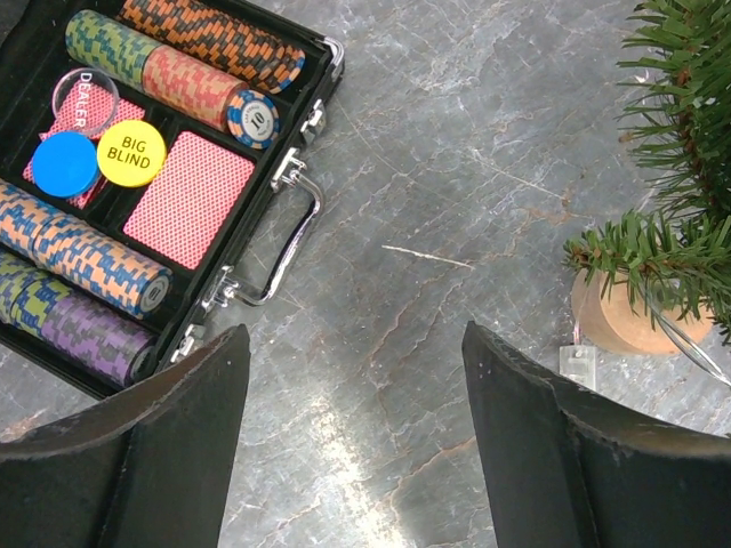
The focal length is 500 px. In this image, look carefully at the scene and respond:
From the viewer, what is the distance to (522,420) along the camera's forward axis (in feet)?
0.32

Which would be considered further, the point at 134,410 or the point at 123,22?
the point at 123,22

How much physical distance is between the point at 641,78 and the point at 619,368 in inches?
8.91

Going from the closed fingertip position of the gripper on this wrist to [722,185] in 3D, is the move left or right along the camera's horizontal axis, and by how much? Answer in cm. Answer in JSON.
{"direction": "right", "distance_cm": 14.0}

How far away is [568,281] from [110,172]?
1.128 ft

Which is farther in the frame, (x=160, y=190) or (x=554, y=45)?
(x=554, y=45)

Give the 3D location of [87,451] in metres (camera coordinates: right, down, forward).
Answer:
(-0.036, 0.023, 0.063)

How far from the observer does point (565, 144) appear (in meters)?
0.38

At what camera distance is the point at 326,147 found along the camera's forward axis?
38.4cm

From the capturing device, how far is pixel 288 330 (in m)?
0.36

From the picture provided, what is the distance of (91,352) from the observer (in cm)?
31.8

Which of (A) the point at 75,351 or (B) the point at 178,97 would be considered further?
(B) the point at 178,97

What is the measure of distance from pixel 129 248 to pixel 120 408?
0.28 m

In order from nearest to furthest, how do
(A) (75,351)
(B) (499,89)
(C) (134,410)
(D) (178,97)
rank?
(C) (134,410)
(A) (75,351)
(D) (178,97)
(B) (499,89)

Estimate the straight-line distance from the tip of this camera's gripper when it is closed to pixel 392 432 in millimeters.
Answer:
220

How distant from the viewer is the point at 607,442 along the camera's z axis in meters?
0.07

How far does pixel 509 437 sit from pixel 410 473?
0.26 meters

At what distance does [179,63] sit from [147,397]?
322 millimetres

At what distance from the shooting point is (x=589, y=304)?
327 millimetres

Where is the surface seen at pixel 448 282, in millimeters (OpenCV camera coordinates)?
(61, 6, 364)

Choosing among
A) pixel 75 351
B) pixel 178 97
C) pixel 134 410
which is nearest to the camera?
pixel 134 410

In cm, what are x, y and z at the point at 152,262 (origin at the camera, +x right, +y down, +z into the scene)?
(-14.7, -0.8, 33.9)

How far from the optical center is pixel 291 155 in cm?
34.9

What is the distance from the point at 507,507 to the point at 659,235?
0.300 ft

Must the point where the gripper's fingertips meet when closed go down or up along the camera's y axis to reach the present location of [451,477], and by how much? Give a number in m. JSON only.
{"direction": "down", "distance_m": 0.123}

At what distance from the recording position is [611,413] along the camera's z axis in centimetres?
8.4

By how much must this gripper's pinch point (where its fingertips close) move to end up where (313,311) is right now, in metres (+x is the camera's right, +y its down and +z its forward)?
(-0.036, 0.008, 0.215)
